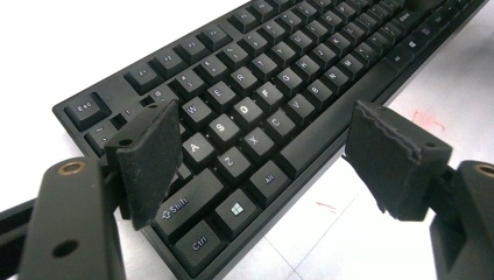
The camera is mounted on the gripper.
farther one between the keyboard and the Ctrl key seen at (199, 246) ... The keyboard.
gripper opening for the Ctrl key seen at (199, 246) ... 2.0 cm.
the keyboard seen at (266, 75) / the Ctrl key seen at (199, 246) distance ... 10.9 cm.
